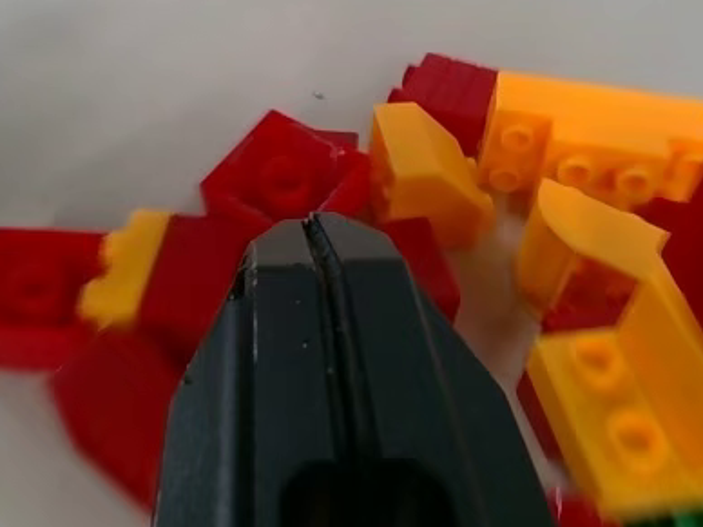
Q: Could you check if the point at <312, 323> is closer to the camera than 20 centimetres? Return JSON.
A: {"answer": true}
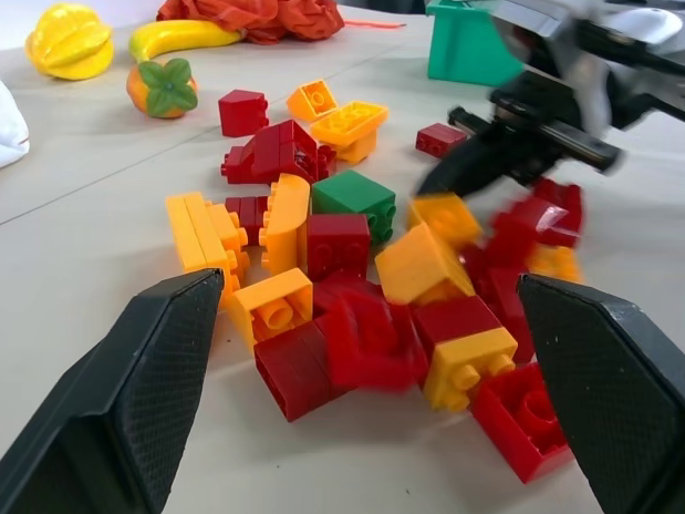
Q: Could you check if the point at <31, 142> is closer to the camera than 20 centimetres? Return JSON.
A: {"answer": false}
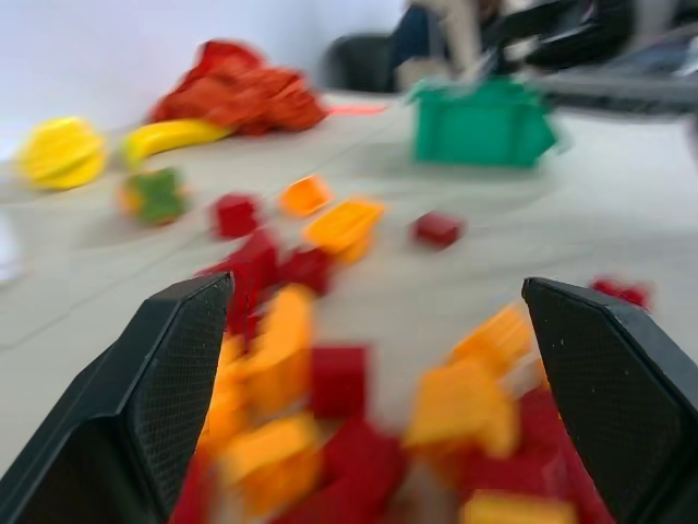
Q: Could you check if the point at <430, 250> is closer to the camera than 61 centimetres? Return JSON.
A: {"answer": true}
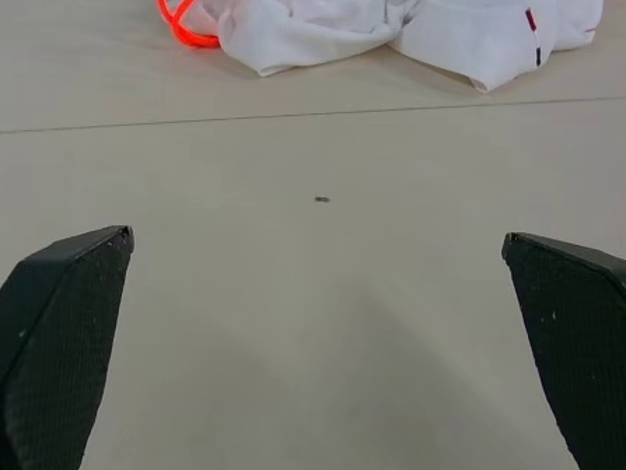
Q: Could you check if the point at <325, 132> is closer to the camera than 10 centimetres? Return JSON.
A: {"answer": false}
